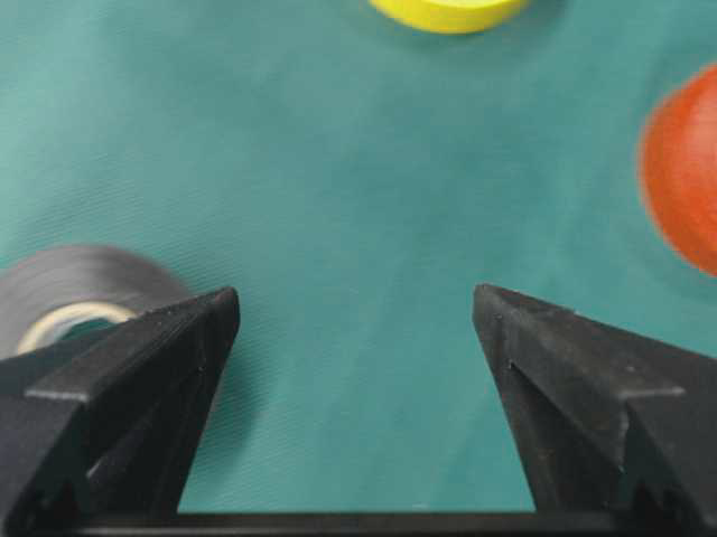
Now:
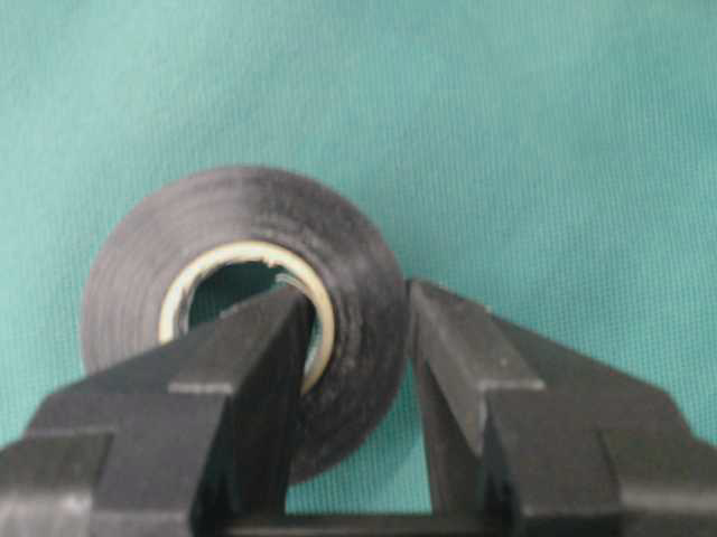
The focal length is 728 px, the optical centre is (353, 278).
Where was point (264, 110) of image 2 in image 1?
[98, 196]
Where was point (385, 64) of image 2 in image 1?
[193, 150]
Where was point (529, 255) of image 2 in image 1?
[323, 286]
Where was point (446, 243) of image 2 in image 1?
[255, 284]
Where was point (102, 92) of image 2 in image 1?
out of view
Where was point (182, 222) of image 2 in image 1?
[24, 291]
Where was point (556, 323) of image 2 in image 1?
[350, 338]
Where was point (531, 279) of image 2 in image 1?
[327, 305]
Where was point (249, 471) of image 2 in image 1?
on the gripper
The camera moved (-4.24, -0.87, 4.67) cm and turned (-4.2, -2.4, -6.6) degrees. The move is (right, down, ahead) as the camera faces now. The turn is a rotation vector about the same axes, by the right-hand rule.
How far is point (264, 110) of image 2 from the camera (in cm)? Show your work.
Match in image 1: (98, 196)
Lens distortion: small
With the camera's turn undone = (98, 196) rotated by (4.2, 2.4, 6.6) degrees = (143, 116)
Disparity in x = 143 − 264 = -121 px
Pixels from centre = 143 − 353 = -210 px
Depth = (focal length × move right − pixels from centre × move ahead) / disparity = (728 × (-4.24) − (-210) × 4.67) / (-121) = (-3086.72 − (-980.7)) / (-121) = -2106.02 / (-121) = 17.4 cm
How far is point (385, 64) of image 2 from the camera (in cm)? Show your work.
Match in image 1: (193, 150)
Lens distortion: small
With the camera's turn undone = (193, 150) rotated by (4.2, 2.4, 6.6) degrees = (241, 79)
Disparity in x = 241 − 385 = -144 px
Pixels from centre = 241 − 353 = -112 px
Depth = (focal length × move right − pixels from centre × move ahead) / disparity = (728 × (-4.24) − (-112) × 4.67) / (-144) = (-3086.72 − (-523.04)) / (-144) = -2563.68 / (-144) = 17.8 cm
